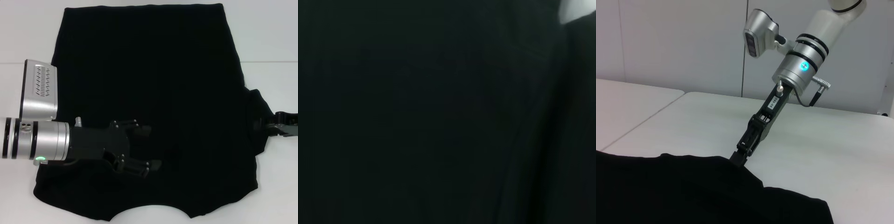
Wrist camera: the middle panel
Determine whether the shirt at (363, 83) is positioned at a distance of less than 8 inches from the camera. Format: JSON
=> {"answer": false}
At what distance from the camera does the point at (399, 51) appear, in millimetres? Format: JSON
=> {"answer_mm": 313}
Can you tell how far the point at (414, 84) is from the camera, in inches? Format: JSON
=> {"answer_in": 11.7}
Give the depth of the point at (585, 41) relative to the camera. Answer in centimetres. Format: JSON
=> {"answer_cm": 24.3}
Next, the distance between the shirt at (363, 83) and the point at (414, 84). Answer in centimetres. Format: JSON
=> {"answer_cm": 4.4}
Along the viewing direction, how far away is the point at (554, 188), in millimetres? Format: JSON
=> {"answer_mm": 228}
